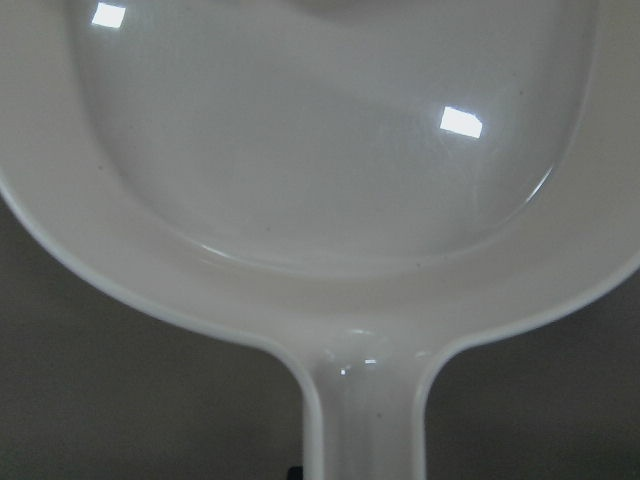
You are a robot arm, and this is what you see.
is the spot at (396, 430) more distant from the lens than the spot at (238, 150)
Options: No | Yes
No
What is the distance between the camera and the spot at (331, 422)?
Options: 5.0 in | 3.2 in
5.0 in
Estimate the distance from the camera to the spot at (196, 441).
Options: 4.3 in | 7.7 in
7.7 in
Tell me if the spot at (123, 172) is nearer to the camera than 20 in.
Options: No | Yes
Yes
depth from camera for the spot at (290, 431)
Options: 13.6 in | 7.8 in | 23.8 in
7.8 in
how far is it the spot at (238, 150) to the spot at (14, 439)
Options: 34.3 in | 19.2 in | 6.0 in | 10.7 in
6.0 in
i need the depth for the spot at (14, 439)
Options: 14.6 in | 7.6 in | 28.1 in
7.6 in
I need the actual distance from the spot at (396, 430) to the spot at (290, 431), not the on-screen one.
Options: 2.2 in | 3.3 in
3.3 in
